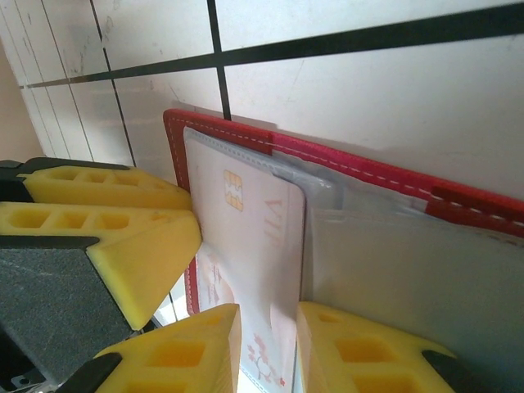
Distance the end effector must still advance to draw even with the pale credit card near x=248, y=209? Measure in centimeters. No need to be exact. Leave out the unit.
2
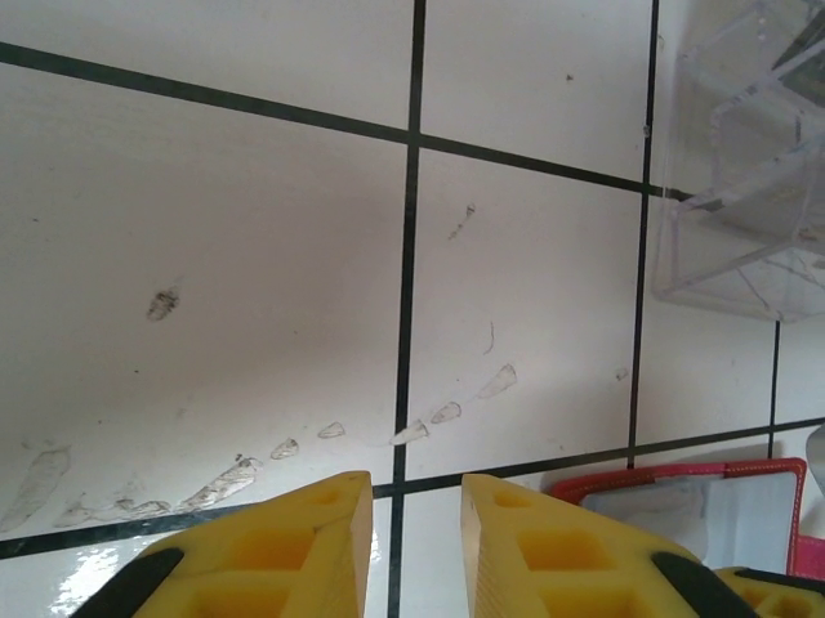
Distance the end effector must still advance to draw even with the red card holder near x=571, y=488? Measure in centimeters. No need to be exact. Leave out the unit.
6
